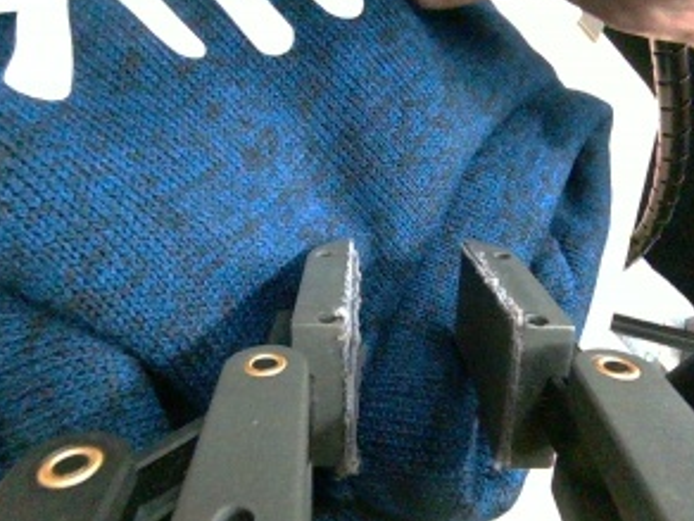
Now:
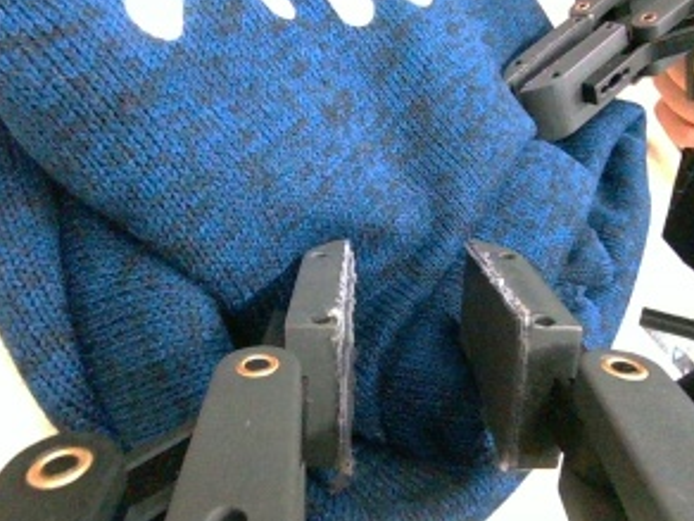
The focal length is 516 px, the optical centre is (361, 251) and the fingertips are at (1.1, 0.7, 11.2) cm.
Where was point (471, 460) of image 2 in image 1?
[420, 520]
